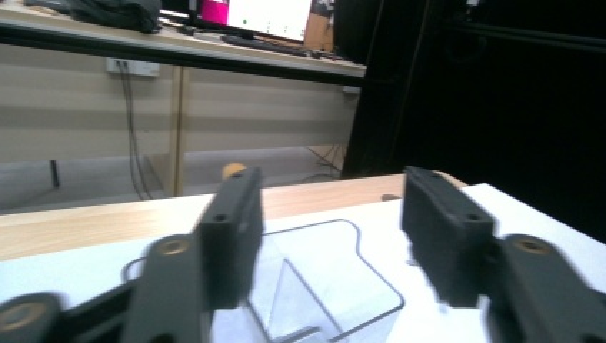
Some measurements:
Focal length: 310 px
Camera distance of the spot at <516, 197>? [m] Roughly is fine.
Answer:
1.22
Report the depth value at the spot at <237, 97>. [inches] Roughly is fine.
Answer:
59
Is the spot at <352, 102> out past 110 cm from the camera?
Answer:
yes
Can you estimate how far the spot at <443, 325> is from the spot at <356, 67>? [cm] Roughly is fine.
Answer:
172
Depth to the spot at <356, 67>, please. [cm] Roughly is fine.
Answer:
182
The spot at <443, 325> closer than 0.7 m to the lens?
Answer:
yes
